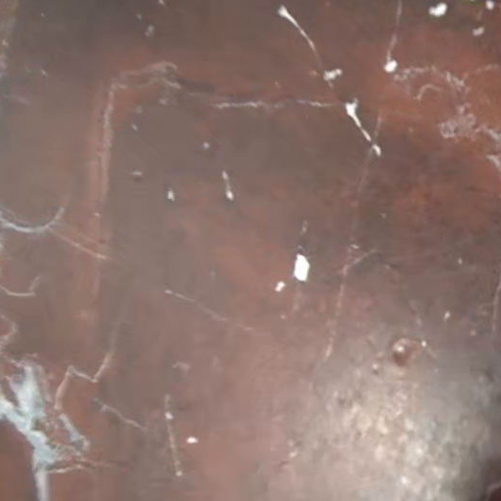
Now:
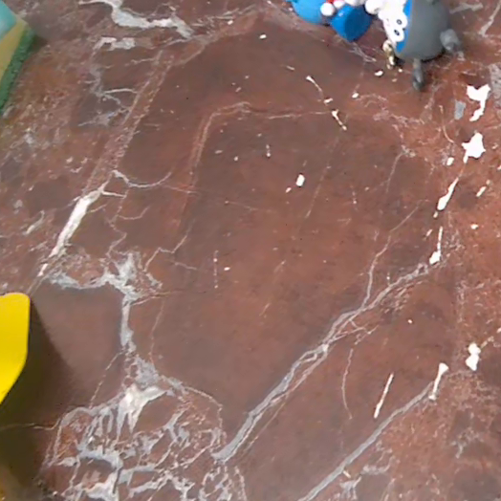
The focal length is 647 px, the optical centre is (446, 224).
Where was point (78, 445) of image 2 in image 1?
out of view
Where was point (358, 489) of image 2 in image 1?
out of view
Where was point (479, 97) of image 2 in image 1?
out of view
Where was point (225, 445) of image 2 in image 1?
out of view
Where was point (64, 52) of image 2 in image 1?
out of view
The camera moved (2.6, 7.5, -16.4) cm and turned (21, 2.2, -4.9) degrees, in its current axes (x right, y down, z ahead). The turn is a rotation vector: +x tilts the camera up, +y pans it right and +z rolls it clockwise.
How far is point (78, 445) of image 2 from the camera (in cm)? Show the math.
Same point in image 1: out of view, so can't triangulate
Depth: about 27.8 cm
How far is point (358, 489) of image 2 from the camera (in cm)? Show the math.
Same point in image 1: out of view, so can't triangulate
Depth: about 22.2 cm
